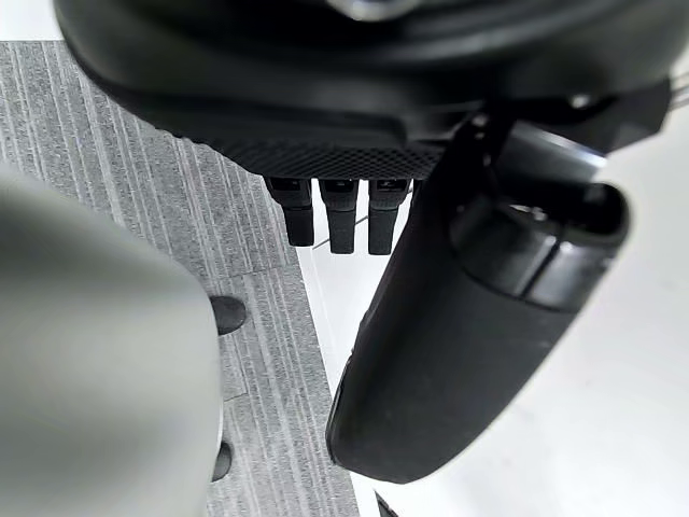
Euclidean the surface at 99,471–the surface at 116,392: 2.4 centimetres.
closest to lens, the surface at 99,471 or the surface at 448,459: The surface at 448,459.
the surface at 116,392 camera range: 10.6 centimetres.
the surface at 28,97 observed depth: 47.7 centimetres.
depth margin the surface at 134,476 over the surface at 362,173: 2.2 centimetres.
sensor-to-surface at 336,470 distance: 63.3 centimetres.
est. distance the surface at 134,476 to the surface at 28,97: 66.5 centimetres.
